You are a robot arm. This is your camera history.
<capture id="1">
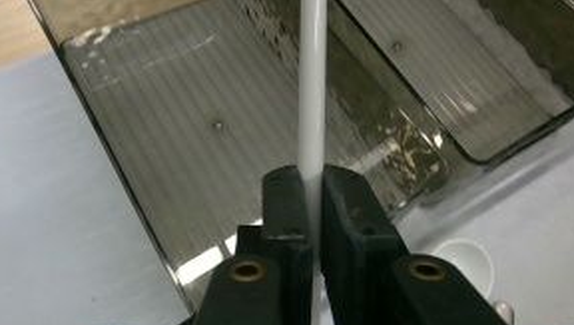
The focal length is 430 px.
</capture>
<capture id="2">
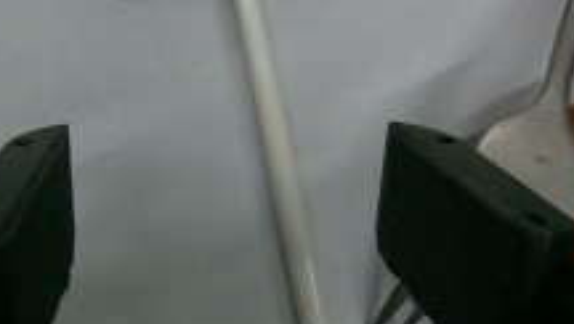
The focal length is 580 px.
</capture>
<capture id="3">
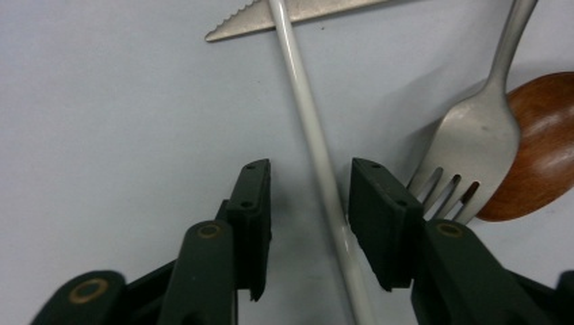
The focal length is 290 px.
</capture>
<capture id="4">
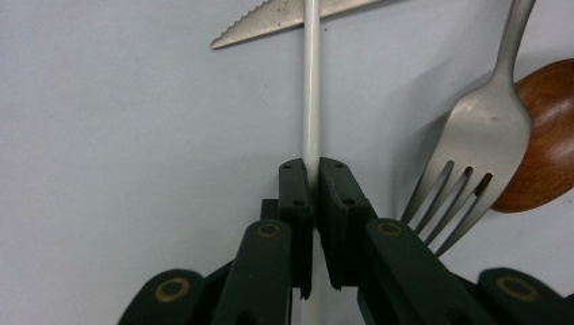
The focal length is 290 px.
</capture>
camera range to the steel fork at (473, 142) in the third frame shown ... 9 cm
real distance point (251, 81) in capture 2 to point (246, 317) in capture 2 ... 5 cm
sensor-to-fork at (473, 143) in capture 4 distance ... 9 cm
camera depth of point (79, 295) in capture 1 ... 26 cm
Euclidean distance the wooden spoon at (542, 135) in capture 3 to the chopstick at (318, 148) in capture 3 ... 7 cm
